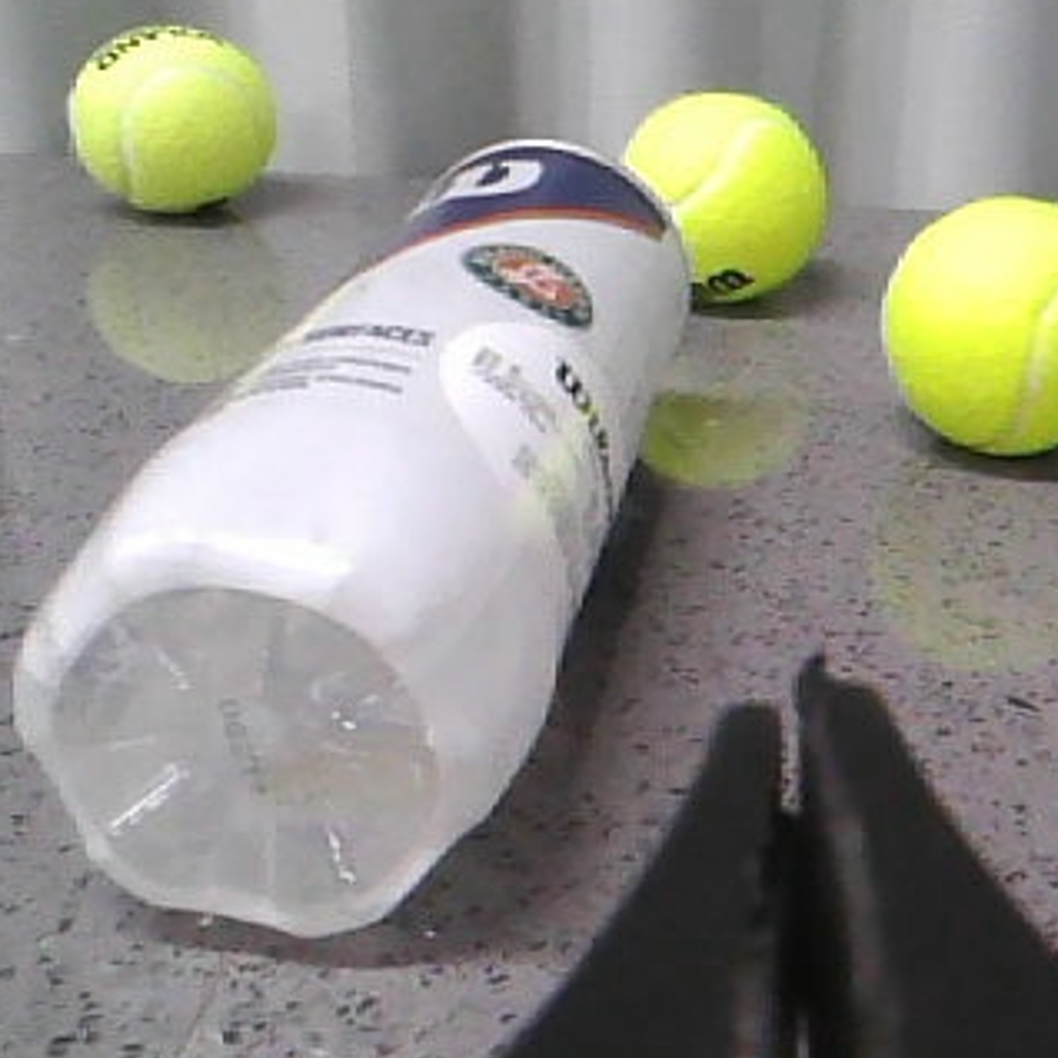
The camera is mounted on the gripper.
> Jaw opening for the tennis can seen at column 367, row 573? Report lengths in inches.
2.8 in.
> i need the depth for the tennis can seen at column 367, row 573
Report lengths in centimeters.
22.5 cm.
